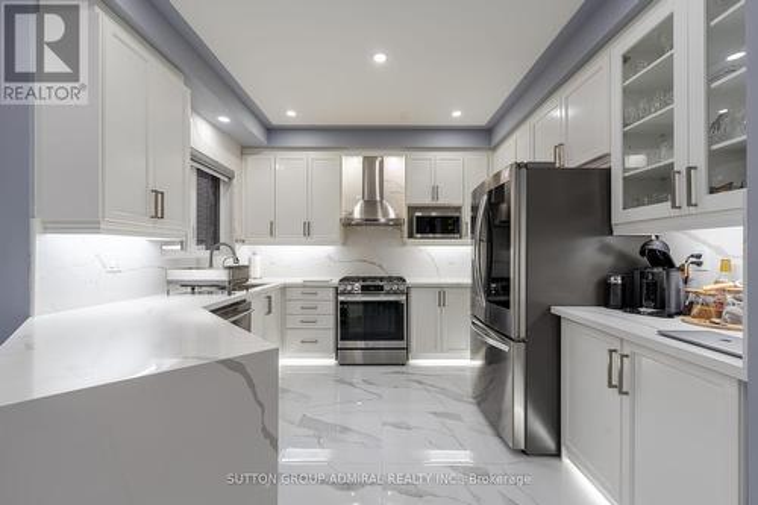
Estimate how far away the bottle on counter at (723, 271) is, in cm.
170.9
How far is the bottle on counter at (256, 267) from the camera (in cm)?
443.0
